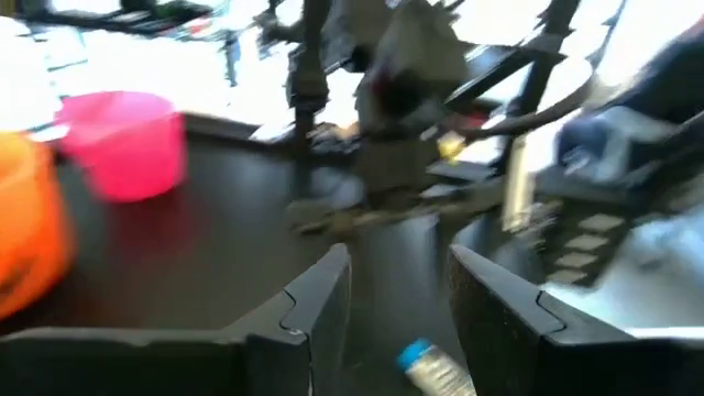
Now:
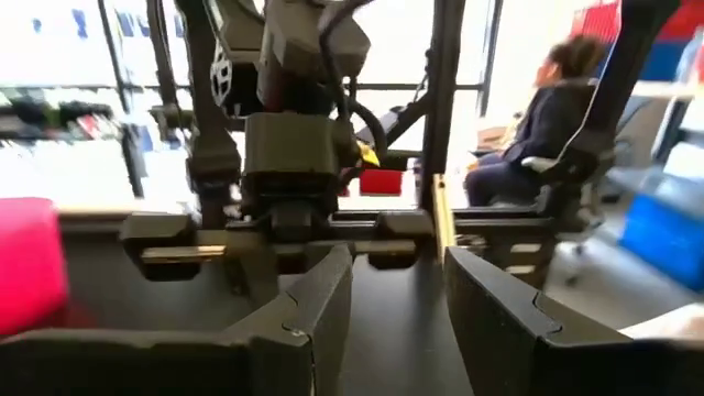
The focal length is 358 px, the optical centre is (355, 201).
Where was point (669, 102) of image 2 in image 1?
out of view
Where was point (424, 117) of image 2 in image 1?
[527, 65]
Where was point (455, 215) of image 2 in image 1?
[531, 179]
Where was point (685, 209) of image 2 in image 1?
out of view
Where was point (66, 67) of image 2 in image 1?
out of view
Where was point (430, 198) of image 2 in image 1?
[509, 154]
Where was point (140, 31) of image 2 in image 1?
out of view
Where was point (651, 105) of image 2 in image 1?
out of view
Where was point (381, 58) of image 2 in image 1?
out of view
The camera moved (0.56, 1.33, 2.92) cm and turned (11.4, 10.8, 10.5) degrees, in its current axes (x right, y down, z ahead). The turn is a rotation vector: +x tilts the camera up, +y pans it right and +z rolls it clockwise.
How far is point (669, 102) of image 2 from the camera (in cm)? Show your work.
In image 1: out of view, so can't triangulate
Depth by eye ≈ 226.4 cm
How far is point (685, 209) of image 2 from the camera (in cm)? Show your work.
In image 1: out of view, so can't triangulate
Depth by eye ≈ 185.3 cm
